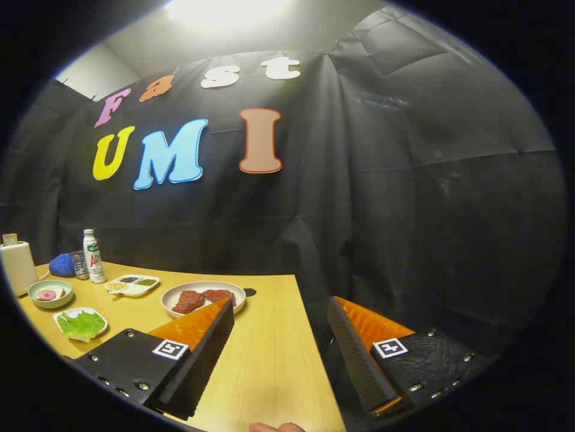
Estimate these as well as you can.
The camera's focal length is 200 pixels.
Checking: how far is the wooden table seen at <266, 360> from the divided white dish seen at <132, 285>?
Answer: Just about 47.6 cm.
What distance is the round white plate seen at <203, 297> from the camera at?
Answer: The camera is 40.0 cm from the round white plate seen at <203, 297>.
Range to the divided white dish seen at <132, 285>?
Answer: Around 40.9 cm.
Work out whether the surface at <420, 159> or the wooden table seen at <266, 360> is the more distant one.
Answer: The surface at <420, 159>.
